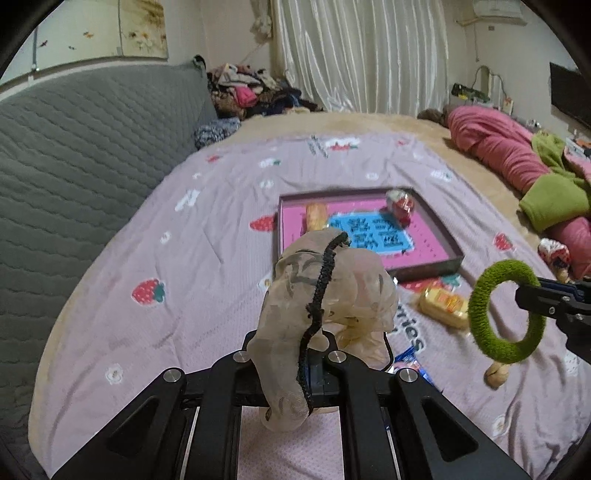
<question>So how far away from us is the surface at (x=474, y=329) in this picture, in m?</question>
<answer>0.108</answer>
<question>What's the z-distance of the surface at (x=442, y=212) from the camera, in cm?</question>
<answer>42.6</answer>
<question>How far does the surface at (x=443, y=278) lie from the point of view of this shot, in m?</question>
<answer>0.311</answer>
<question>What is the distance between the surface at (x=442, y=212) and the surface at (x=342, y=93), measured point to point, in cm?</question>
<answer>229.8</answer>
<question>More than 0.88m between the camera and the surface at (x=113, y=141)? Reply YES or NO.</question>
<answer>NO.</answer>
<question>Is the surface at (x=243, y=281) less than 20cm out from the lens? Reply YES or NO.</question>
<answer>NO.</answer>
